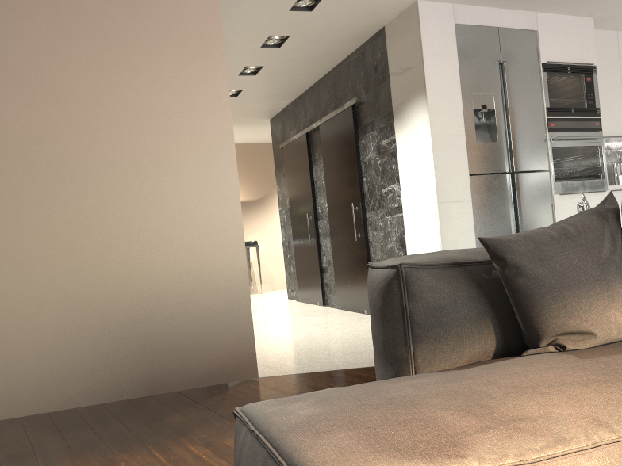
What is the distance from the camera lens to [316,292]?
27.2 ft

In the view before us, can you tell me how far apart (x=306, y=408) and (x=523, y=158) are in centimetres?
462

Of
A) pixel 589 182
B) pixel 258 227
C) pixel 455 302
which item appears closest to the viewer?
pixel 455 302

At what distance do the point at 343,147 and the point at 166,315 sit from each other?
11.4 feet

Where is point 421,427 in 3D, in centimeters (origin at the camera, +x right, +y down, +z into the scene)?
(20, 35, 123)

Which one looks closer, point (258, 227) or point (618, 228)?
point (618, 228)

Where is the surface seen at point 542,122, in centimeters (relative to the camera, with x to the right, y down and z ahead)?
(195, -93, 577)

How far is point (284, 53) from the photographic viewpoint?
6.45 meters

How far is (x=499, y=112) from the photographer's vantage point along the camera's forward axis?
555cm

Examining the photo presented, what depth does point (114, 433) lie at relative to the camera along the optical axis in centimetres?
314

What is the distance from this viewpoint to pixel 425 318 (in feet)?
6.03

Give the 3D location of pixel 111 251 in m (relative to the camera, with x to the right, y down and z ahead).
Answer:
(-1.08, 0.10, 3.88)

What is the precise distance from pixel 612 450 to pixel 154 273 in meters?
3.13

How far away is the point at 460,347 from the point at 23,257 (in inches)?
107

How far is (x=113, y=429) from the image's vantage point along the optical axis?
10.5 feet

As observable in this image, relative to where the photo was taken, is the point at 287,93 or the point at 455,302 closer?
the point at 455,302

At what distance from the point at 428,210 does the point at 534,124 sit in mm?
1242

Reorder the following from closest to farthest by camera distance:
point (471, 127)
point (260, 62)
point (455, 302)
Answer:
point (455, 302) < point (471, 127) < point (260, 62)

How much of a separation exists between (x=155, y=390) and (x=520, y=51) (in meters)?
3.94

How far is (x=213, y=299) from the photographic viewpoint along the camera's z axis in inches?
159

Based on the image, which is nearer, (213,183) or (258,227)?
(213,183)

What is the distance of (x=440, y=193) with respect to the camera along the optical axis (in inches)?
207

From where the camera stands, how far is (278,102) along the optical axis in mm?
8642
